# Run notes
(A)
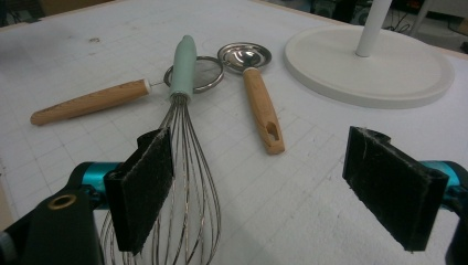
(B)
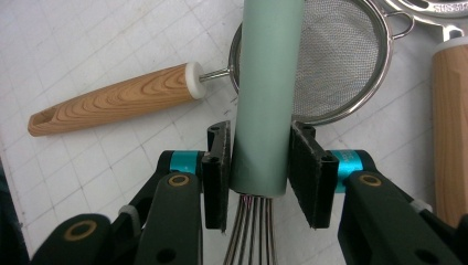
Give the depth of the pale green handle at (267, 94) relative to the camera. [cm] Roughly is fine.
9
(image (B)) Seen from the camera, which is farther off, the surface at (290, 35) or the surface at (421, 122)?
surface at (421, 122)
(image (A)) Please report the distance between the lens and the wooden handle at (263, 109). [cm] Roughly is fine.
23
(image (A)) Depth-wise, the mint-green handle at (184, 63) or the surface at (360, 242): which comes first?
surface at (360, 242)
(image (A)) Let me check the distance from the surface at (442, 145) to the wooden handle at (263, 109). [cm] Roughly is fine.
16
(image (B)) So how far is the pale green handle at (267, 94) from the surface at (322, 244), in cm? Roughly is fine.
7
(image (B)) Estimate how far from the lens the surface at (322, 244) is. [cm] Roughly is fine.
11
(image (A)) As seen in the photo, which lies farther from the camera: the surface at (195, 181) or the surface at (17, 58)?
surface at (17, 58)
